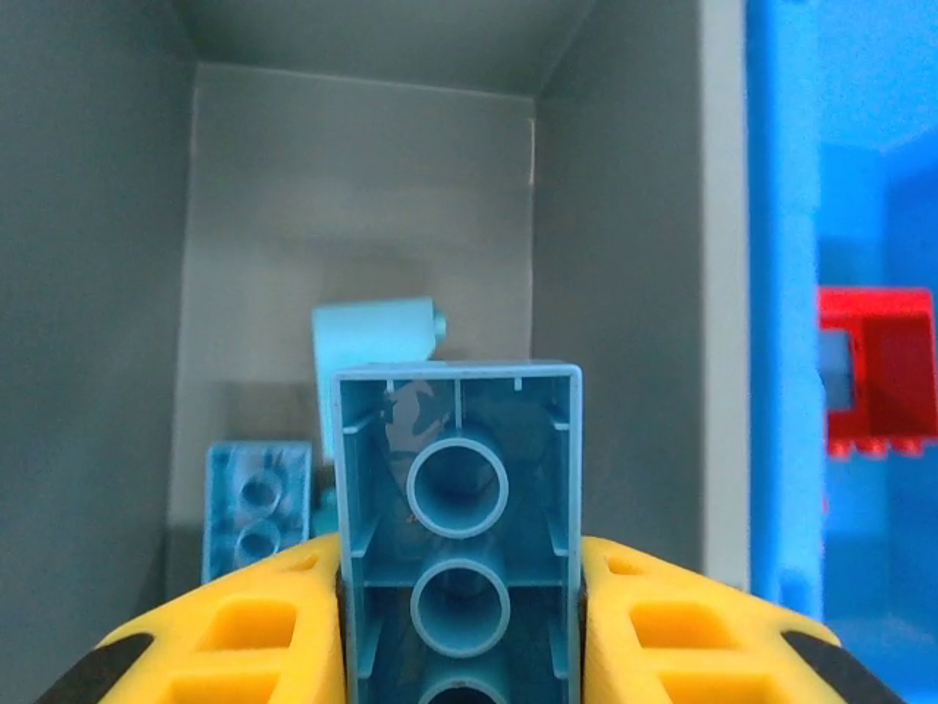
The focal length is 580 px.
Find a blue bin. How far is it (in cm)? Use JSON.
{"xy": [842, 72], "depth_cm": 19.5}
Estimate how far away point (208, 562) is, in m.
0.17
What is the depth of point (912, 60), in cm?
18.9
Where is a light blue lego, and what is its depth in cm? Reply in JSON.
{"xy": [375, 330], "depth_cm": 18.0}
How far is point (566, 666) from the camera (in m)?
0.06
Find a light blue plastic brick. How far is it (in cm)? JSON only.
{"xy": [458, 455], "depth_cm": 8.4}
